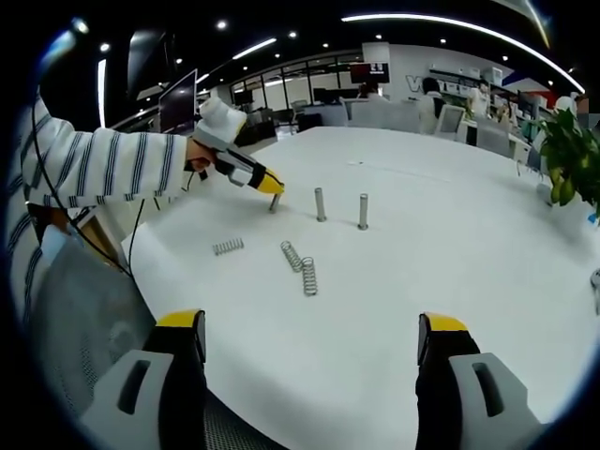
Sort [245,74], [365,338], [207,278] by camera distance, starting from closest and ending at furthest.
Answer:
[365,338] < [207,278] < [245,74]

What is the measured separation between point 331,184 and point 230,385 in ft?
1.389

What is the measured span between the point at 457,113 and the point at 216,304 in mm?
2240

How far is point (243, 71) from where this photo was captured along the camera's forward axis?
4.405m

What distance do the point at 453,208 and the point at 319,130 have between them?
36.11 inches

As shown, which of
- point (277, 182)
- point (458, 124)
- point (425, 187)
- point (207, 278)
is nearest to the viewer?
point (207, 278)

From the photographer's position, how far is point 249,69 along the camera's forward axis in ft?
14.387

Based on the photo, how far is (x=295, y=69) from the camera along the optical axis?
4399 millimetres

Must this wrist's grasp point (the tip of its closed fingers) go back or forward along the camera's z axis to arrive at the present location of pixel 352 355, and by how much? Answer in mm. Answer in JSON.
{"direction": "forward", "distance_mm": 35}

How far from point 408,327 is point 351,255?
0.126 meters

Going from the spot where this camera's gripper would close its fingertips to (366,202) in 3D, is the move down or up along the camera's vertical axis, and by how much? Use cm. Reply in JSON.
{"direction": "up", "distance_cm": 10.1}

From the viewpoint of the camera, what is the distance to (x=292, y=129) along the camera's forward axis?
4.663m

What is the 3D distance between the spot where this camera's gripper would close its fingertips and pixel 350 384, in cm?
8.7

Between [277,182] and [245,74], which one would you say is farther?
[245,74]

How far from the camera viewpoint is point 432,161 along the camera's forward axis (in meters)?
0.521

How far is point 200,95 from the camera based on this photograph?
14.589ft

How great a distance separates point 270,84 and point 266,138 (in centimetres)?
195.6

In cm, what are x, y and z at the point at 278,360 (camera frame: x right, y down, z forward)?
(-2.9, 13.0, 16.4)

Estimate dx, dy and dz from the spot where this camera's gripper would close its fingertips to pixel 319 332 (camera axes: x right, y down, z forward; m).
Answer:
(0.007, 0.045, 0.060)

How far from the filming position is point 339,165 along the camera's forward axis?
21.20 inches

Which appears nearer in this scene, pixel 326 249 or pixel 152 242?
pixel 326 249

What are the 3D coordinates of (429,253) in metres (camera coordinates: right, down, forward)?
(0.174, 0.035, 0.245)

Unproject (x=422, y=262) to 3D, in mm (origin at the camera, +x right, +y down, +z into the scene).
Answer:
(155, 46, 235)

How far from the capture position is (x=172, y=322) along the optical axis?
8.1cm

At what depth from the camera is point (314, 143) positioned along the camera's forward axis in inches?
30.70

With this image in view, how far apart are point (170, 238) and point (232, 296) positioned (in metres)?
0.252

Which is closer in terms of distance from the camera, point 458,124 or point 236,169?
point 236,169
